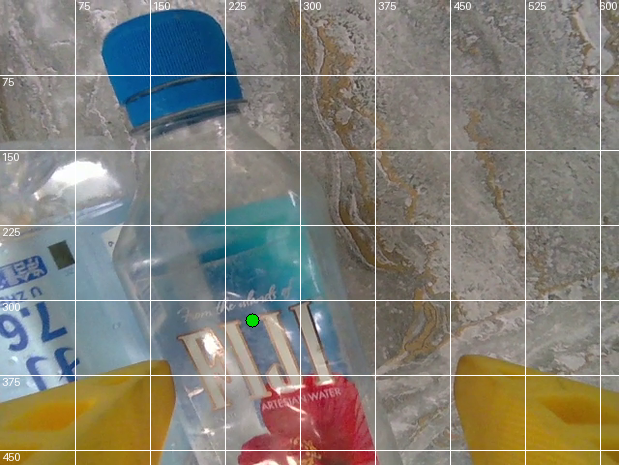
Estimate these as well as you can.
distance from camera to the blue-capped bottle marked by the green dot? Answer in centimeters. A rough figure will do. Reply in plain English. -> I'd estimate 9 centimeters.
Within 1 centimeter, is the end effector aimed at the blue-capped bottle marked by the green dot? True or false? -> false
